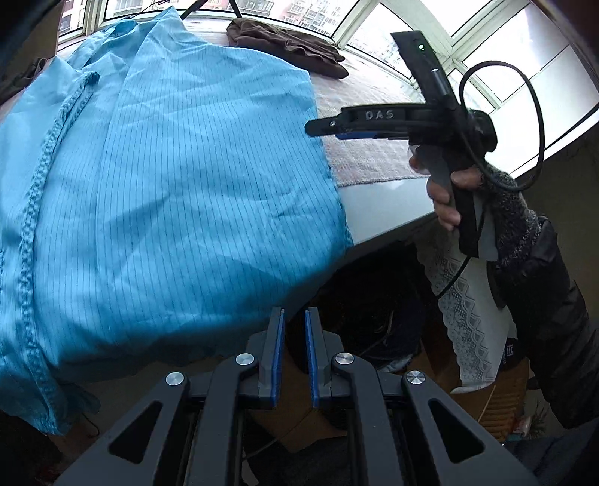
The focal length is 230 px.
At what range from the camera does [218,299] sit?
14.7cm

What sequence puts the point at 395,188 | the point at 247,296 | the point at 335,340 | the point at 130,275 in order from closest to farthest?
the point at 335,340 → the point at 130,275 → the point at 247,296 → the point at 395,188

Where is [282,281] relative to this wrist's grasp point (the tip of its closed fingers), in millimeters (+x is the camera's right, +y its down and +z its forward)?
(-10, -14, 42)

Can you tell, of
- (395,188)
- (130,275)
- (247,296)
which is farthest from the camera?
(395,188)

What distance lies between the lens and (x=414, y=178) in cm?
37.5

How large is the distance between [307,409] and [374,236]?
51.8 centimetres

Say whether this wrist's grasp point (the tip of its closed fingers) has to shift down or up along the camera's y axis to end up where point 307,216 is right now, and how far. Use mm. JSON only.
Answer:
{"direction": "up", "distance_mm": 66}

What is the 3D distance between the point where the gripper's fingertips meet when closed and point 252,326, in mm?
57

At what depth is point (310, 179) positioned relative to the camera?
0.213 meters

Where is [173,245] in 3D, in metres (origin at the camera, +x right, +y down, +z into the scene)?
(-0.084, -0.005, 0.142)

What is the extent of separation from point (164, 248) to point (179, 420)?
0.117 metres

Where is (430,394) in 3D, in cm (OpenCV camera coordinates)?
(4.3, 4.5, 5.5)

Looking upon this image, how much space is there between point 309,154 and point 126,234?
0.609 feet

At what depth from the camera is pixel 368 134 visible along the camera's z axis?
0.175 meters

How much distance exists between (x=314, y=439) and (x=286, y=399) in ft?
0.545

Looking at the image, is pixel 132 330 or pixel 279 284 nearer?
pixel 132 330

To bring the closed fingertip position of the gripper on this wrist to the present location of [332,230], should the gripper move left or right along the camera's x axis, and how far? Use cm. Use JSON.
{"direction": "right", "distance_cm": 3.2}

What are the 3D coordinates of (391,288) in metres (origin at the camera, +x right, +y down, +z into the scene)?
(0.279, 0.105, 0.636)

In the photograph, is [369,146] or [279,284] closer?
[279,284]

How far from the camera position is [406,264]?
2.339 ft

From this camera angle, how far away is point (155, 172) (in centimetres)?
15.1

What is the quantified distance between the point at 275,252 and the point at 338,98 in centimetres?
38.1

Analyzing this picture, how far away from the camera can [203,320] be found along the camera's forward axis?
139 millimetres

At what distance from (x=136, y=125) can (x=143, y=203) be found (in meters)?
0.096

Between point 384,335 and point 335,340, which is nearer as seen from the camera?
point 335,340

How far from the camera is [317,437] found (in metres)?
0.499

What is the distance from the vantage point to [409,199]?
330mm
